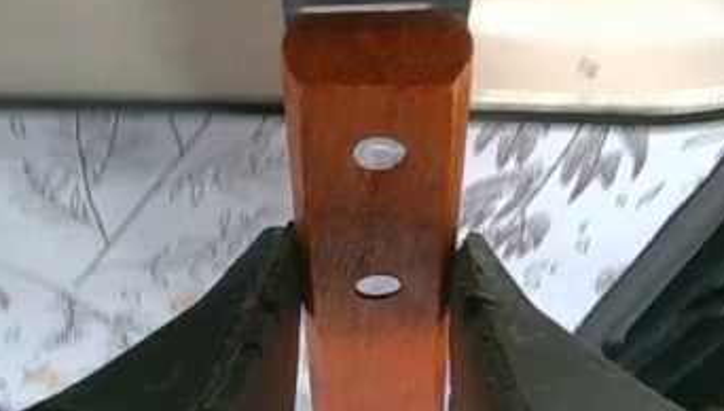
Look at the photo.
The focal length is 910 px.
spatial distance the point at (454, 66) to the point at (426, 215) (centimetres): 2.6
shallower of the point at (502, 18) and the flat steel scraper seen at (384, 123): flat steel scraper seen at (384, 123)
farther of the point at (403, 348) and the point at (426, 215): point at (403, 348)
